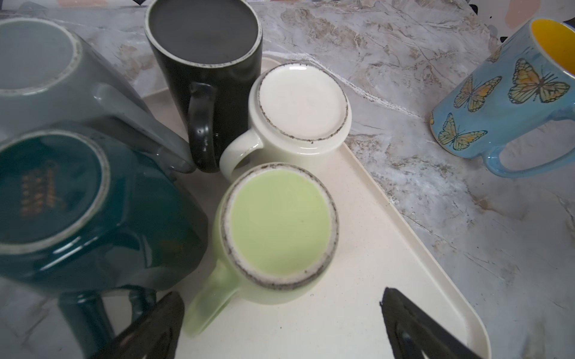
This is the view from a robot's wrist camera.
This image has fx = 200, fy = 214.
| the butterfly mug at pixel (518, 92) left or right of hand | right |
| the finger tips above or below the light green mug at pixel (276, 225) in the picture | below |
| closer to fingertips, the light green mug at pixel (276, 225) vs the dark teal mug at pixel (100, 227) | light green mug |
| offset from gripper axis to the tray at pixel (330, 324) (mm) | right 40; down 91 |
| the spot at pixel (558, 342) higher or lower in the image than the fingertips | lower |
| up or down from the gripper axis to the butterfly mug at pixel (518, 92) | up |
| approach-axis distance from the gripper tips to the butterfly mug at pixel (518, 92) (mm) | 143 |
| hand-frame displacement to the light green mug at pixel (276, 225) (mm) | left 4; up 31; forward 14 |
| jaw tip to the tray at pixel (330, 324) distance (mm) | 108 |
